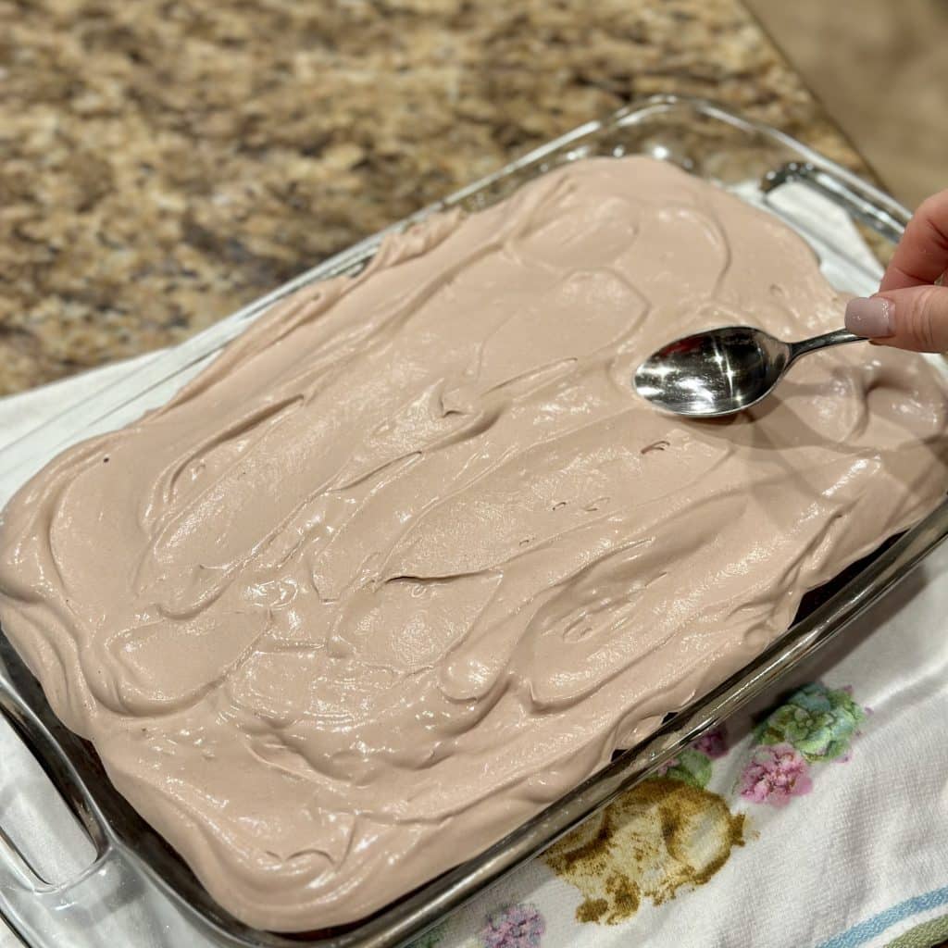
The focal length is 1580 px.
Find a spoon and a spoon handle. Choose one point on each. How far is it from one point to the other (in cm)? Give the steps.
Spoon: at (723, 369), depth ~ 65.3 cm
Spoon handle: at (823, 343), depth ~ 63.3 cm
Difference in the image plane ~ 3.8 cm
Depth difference = 65.3 - 63.3 = 2.0 cm
Distance = sqrt(difference in the image plane**2 + depth difference**2) = sqrt(3.8**2 + 2.0**2) = 4.3 cm
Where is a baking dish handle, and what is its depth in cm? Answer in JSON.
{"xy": [845, 195], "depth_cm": 76.2}
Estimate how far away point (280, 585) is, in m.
0.613
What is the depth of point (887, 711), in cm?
65.1
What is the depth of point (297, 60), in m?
0.895
